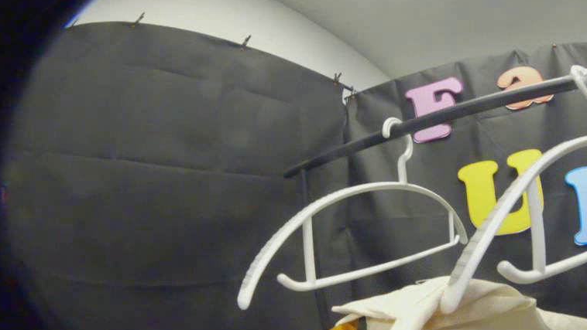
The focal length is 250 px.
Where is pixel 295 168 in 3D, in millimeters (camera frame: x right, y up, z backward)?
(3, -8, -469)

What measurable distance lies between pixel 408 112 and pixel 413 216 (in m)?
0.578

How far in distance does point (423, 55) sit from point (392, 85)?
1.670 m

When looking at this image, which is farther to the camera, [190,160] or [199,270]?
[190,160]

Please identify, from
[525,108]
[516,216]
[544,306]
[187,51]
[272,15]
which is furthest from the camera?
[272,15]

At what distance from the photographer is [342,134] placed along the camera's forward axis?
1279 mm

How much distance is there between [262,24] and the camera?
5.985 ft

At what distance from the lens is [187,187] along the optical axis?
747mm

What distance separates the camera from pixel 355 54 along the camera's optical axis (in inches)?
97.61

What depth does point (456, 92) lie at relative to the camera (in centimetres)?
89.4

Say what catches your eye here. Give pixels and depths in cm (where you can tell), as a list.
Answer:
- black upright post (305,189): 45.7 cm
- white hanger (571,210)
- black rail (495,102): 18.6 cm

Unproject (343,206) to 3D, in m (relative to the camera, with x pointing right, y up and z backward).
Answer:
(0.213, -0.206, -1.040)

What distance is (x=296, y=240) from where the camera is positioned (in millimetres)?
866

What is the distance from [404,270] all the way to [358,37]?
2688mm

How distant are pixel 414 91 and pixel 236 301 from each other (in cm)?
127.2

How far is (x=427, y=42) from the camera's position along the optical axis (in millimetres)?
2090

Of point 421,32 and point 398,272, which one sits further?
point 421,32

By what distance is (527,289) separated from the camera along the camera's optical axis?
1.234ft
